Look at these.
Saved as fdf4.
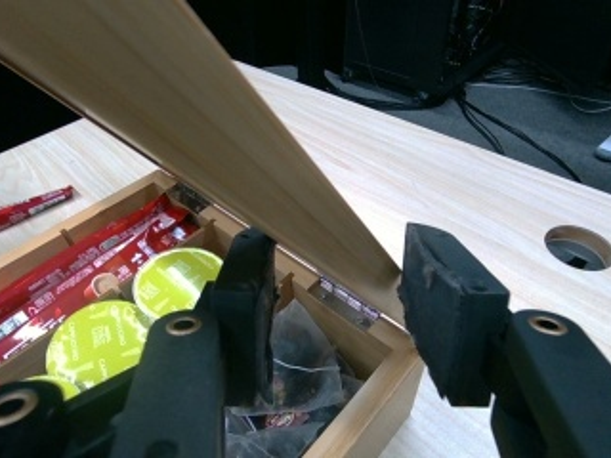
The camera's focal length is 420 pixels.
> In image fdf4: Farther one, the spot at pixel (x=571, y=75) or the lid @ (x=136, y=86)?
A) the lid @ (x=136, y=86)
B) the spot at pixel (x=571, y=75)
B)
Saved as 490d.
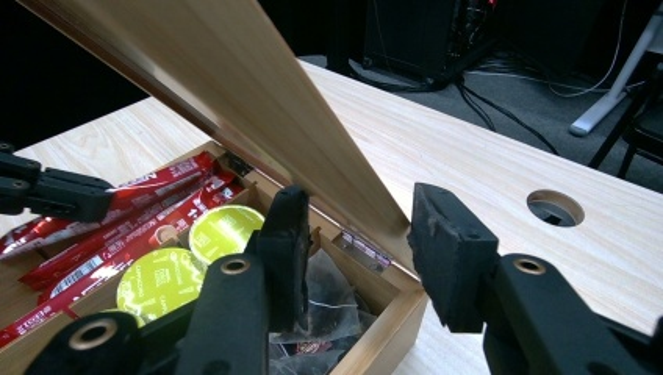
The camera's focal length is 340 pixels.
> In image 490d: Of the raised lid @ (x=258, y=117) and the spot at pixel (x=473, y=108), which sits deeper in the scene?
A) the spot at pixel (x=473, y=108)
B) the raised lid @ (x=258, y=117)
A)
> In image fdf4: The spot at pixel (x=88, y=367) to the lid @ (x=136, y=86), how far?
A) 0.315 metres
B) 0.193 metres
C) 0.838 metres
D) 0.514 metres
B)
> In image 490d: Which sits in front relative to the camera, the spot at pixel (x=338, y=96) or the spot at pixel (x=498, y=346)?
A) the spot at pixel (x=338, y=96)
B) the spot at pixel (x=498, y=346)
B)
